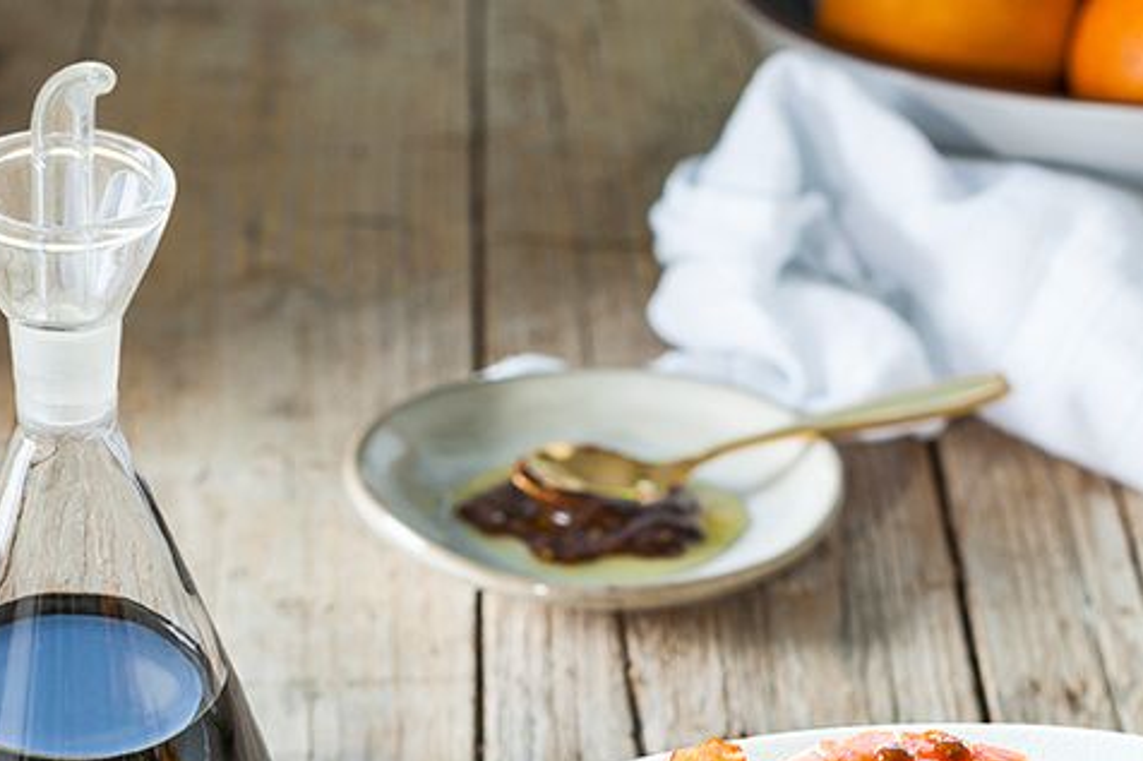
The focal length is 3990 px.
[request] The golden spoon @ (668, 476): less than 260 cm from camera? (yes/no)
[reply] yes
[request] Pixel (443, 109): less than 60 cm from camera? (yes/no)
[reply] no
[request] The small white dish @ (594, 414): less than 260 cm from camera? (yes/no)
[reply] yes
[request] Pixel (123, 613): less than 36 cm from camera? (yes/no)
[reply] no
[request] Pixel (666, 423): less than 60 cm from camera? (yes/no)
[reply] no
[request] Pixel (346, 723): less than 200 cm from camera? (yes/no)
[reply] yes
[request] Could you work out the distance between the small white dish @ (594, 414) and the golden spoon @ (668, 476)? In cm, please. Reply in plain English.
[reply] Just about 4.3 cm.
[request] Judging from the image, how far is pixel (123, 613) from pixel (346, 723)? In cm, please. Reply in plain English.
[reply] Roughly 13.2 cm.
